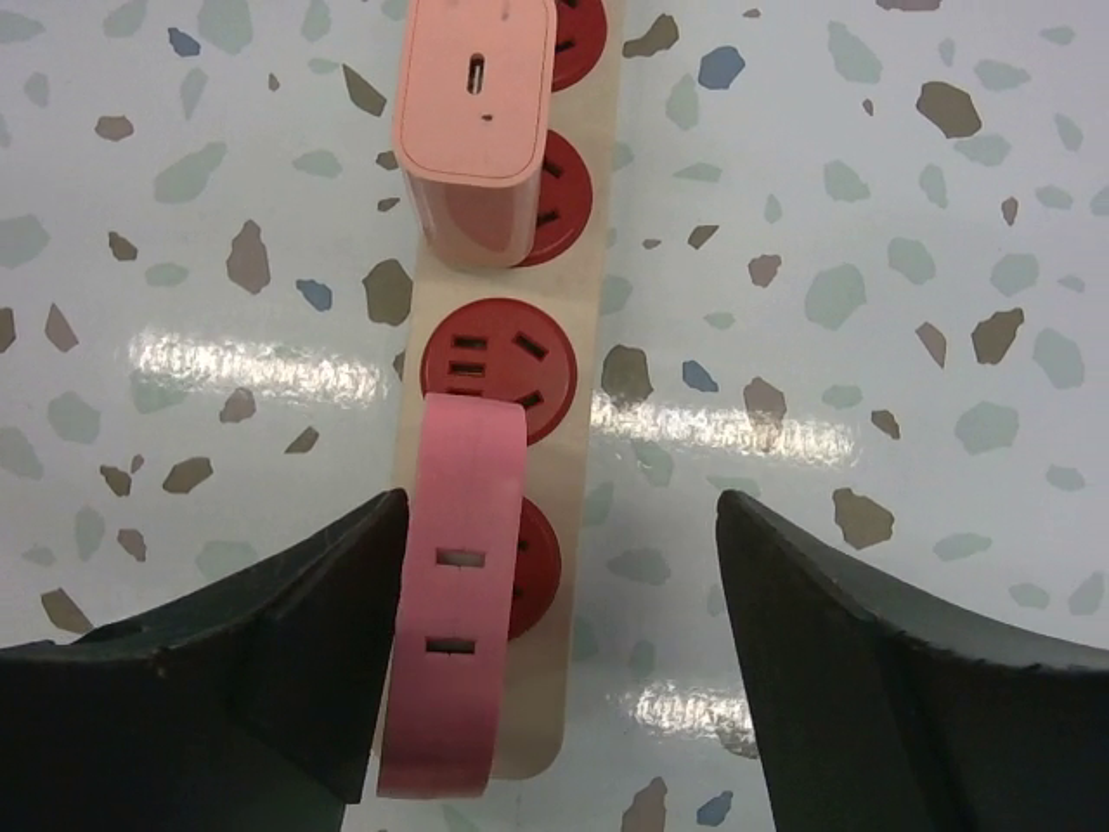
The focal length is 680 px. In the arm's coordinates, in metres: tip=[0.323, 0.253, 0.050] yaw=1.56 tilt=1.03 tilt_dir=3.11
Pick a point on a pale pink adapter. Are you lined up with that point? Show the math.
Pale pink adapter: pixel (477, 122)
Where the gripper would land if lowered straight down: (560, 509)
Error right in the picture ≈ -0.016 m
Error up in the picture ≈ 0.067 m
Picture right, in the arm's axes = (cos(yaw), sin(yaw)) = (cos(1.56), sin(1.56)) = (0.011, 1.000)
Picture up, in the arm's axes = (-sin(yaw), cos(yaw)) = (-1.000, 0.011)
Move = error right * picture right + error up * picture up = -0.016 * (0.011, 1.000) + 0.067 * (-1.000, 0.011) = (-0.067, -0.015) m
Goal = tip + move = (0.323, 0.253) + (-0.067, -0.015) = (0.256, 0.238) m
Distance to move = sqrt((-0.067)^2 + (-0.015)^2) = 0.069 m
Lined up (within 0.02 m)? 0.069 >= 0.02, so no
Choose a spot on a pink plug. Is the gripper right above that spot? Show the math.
Pink plug: pixel (454, 607)
Where the gripper would land if lowered straight down: (560, 509)
Error right in the picture ≈ -0.018 m
Error up in the picture ≈ -0.016 m
Picture right, in the arm's axes = (cos(yaw), sin(yaw)) = (cos(1.56), sin(1.56)) = (0.011, 1.000)
Picture up, in the arm's axes = (-sin(yaw), cos(yaw)) = (-1.000, 0.011)
Move = error right * picture right + error up * picture up = -0.018 * (0.011, 1.000) + (-0.016) * (-1.000, 0.011) = (0.016, -0.018) m
Goal = tip + move = (0.323, 0.253) + (0.016, -0.018) = (0.339, 0.235) m
Distance to move = sqrt(0.016^2 + (-0.018)^2) = 0.024 m
Lined up (within 0.02 m)? 0.024 >= 0.02, so no
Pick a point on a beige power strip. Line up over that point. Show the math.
Beige power strip: pixel (590, 347)
Where the gripper would land if lowered straight down: (560, 509)
Error right in the picture ≈ 0.007 m
Error up in the picture ≈ 0.039 m
Picture right, in the arm's axes = (cos(yaw), sin(yaw)) = (cos(1.56), sin(1.56)) = (0.011, 1.000)
Picture up, in the arm's axes = (-sin(yaw), cos(yaw)) = (-1.000, 0.011)
Move = error right * picture right + error up * picture up = 0.007 * (0.011, 1.000) + 0.039 * (-1.000, 0.011) = (-0.039, 0.007) m
Goal = tip + move = (0.323, 0.253) + (-0.039, 0.007) = (0.284, 0.260) m
Distance to move = sqrt((-0.039)^2 + 0.007^2) = 0.040 m
Lined up before the move (within 0.02 m)? 0.040 >= 0.02, so no
